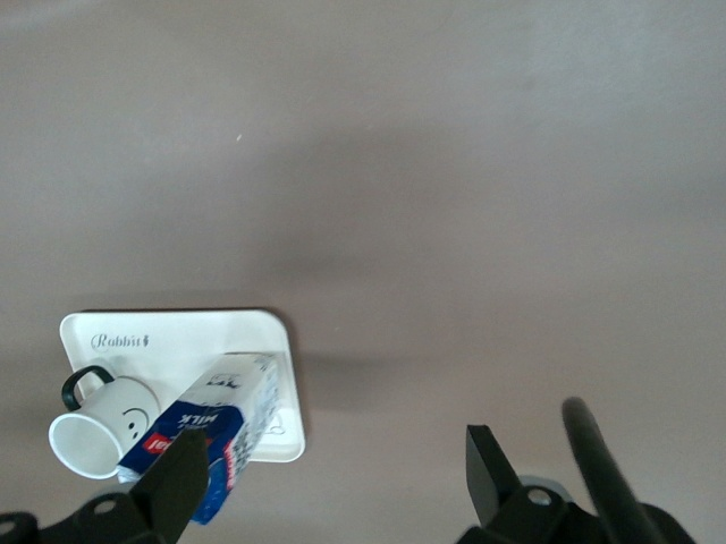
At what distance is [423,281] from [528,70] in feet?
0.727

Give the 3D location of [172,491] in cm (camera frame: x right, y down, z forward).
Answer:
(-5.4, 6.1, 12.2)

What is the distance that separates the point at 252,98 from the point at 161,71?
98 millimetres

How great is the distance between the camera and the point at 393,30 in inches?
15.36

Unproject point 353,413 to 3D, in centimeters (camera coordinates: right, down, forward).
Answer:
(-1.5, 17.4, 54.6)

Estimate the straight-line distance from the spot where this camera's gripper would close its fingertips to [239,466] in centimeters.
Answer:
31.1

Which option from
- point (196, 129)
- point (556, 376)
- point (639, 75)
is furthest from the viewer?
point (556, 376)

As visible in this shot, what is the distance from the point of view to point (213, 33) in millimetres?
415

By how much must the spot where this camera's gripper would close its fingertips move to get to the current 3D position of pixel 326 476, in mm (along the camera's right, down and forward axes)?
(-43, 215, 427)

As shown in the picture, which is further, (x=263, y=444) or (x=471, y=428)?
(x=263, y=444)

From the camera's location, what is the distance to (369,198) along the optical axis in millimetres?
448

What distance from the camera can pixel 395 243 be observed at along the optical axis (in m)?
0.460

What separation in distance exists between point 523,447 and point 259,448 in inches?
13.36

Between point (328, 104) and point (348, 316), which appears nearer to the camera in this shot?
point (328, 104)

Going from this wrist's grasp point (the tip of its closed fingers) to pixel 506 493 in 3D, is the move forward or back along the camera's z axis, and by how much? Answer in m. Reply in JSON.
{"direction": "back", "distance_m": 0.051}

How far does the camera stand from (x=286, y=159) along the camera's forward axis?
44.7 centimetres

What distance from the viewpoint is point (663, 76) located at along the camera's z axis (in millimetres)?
369

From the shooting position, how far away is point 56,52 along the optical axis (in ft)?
1.467

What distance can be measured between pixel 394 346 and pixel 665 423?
31.2cm

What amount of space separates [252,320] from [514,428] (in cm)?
33.5

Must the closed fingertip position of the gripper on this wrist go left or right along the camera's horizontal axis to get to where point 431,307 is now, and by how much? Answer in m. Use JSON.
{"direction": "right", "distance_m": 0.083}

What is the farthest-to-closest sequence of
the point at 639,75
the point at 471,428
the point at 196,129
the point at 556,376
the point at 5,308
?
the point at 5,308
the point at 556,376
the point at 196,129
the point at 639,75
the point at 471,428

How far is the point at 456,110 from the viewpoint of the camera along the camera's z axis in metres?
0.405

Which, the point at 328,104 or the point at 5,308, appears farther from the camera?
the point at 5,308

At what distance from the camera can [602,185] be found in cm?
40.7

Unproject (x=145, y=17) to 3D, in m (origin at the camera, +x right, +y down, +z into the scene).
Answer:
(-0.213, -0.248, 0.420)

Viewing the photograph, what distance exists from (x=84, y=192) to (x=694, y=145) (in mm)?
624
